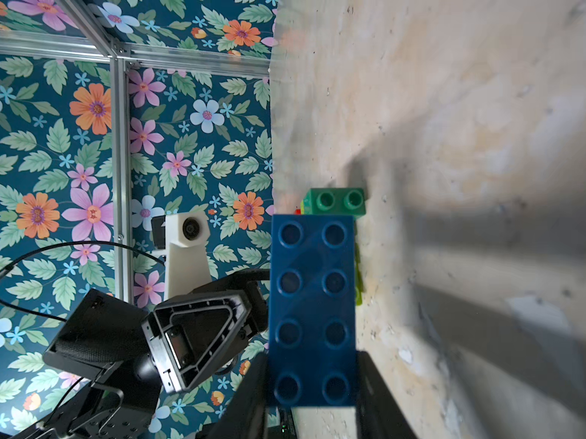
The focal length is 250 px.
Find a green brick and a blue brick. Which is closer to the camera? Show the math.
Green brick: at (335, 202), depth ≈ 13.9 cm
Blue brick: at (312, 348), depth ≈ 8.4 cm
Comparison: 8.4 < 13.9
Closer: blue brick
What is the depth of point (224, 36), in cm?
62.1
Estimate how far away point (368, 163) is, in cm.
13.5
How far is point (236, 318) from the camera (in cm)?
16.1
